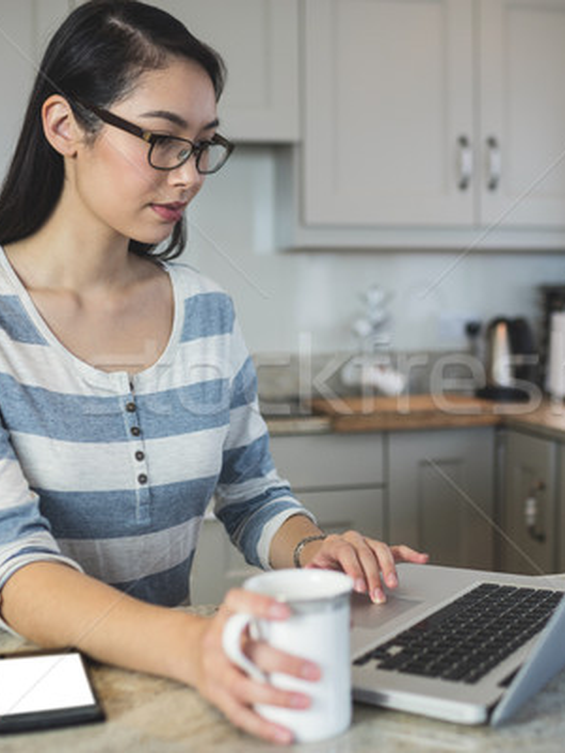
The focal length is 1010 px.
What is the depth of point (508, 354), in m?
3.162
